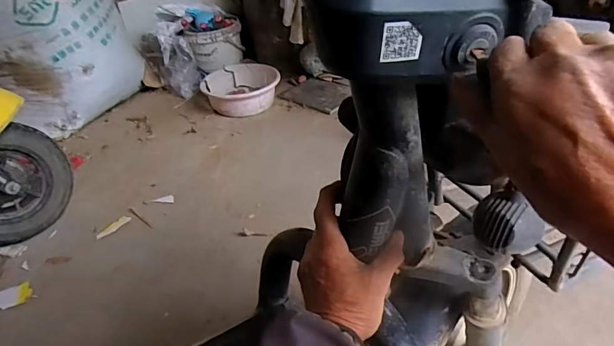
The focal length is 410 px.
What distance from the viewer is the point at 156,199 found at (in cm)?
130.5

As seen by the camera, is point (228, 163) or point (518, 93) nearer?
point (518, 93)

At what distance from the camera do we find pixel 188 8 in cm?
174.7

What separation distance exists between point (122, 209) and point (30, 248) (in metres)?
0.26

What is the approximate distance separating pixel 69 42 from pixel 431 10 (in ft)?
5.01

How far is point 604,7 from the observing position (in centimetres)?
182.5

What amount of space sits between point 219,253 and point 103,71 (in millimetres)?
959

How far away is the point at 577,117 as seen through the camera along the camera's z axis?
18.1cm

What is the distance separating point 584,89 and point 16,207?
4.496ft

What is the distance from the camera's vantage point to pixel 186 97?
1793 mm

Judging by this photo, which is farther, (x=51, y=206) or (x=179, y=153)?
(x=179, y=153)

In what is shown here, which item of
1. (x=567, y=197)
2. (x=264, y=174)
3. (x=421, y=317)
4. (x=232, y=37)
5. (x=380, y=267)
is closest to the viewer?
(x=567, y=197)

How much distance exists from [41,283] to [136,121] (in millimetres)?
744

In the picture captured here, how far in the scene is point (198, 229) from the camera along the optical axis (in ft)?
3.86

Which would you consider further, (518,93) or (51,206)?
(51,206)

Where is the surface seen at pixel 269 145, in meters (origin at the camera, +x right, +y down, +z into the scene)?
(-0.136, -0.100, 1.481)

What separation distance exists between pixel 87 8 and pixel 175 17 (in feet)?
1.15

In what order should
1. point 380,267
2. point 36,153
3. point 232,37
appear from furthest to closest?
1. point 232,37
2. point 36,153
3. point 380,267

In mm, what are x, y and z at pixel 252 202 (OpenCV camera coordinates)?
(-167, 90, 1272)

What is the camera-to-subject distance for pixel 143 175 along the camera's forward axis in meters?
1.39

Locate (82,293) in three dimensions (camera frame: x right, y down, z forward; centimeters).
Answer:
(-55.3, 29.5, 101.6)

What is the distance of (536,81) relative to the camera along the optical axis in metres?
0.19

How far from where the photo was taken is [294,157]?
1.43 metres
